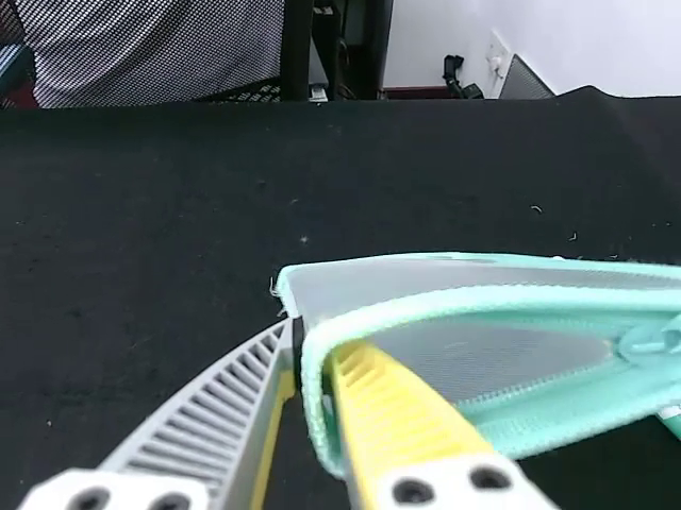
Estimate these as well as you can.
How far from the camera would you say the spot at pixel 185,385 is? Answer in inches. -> About 10.3 inches
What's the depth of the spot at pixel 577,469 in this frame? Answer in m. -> About 0.241 metres
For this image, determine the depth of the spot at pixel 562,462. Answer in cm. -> About 24.3 centimetres
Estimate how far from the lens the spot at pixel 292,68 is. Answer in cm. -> About 65.1 centimetres
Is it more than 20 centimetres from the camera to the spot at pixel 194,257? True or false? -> True
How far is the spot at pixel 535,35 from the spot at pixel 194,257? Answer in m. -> About 1.343 metres
